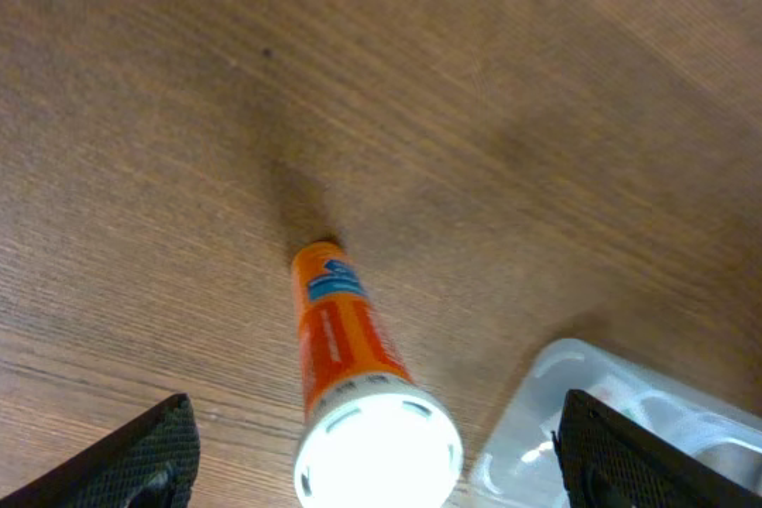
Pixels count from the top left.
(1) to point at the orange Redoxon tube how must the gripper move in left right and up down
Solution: Left 0.007 m, up 0.004 m
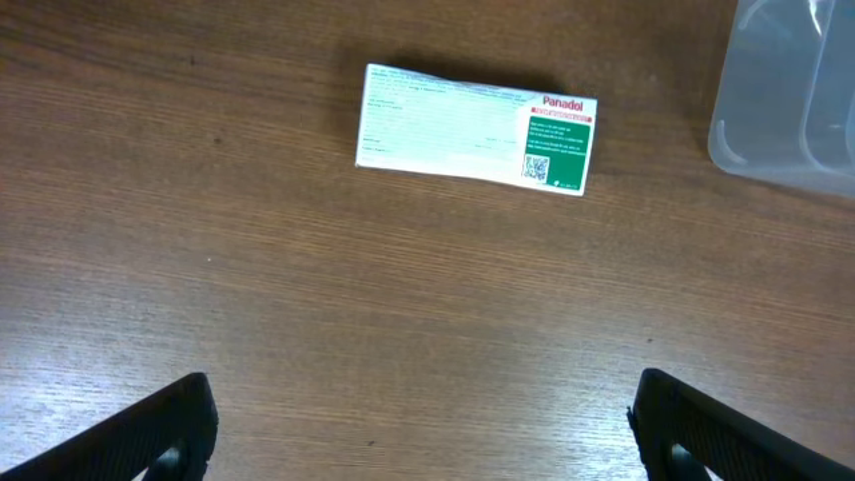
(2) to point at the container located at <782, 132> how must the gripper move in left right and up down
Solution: Right 0.168 m, up 0.029 m
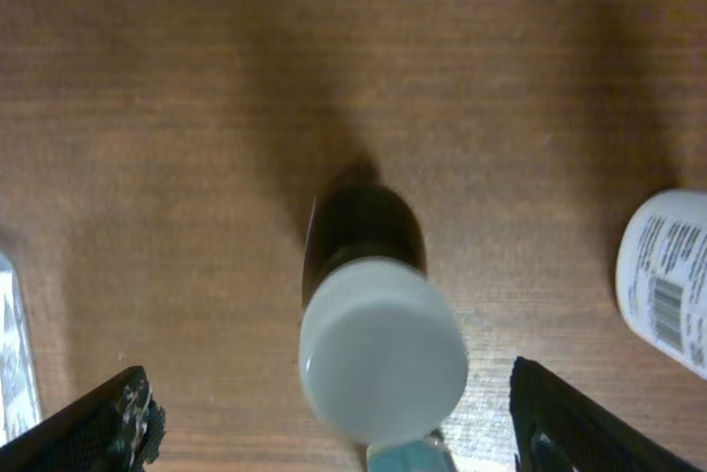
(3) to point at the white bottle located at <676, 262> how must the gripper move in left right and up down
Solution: Right 0.126 m, up 0.001 m
